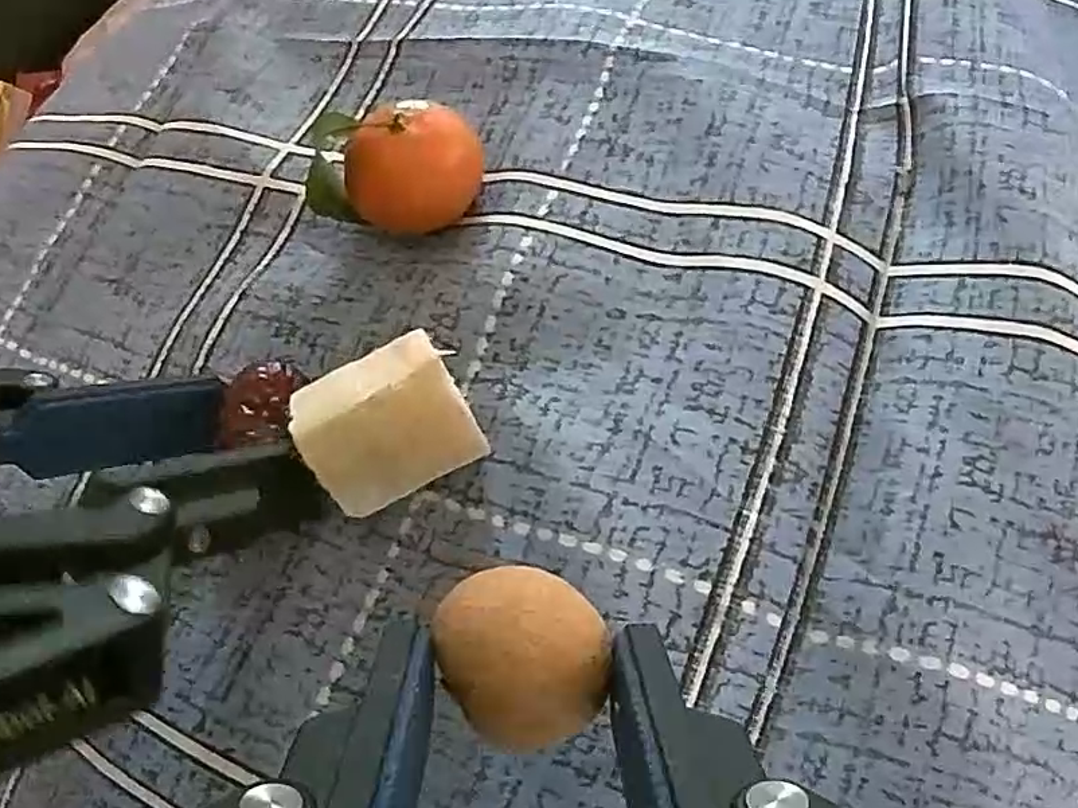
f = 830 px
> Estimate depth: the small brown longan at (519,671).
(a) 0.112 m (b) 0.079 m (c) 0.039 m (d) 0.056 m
(a) 0.112 m
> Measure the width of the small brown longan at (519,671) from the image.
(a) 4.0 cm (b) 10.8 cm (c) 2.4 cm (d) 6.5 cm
(c) 2.4 cm
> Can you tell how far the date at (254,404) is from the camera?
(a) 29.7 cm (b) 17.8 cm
(b) 17.8 cm
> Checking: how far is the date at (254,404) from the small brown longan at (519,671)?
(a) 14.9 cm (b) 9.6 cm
(b) 9.6 cm
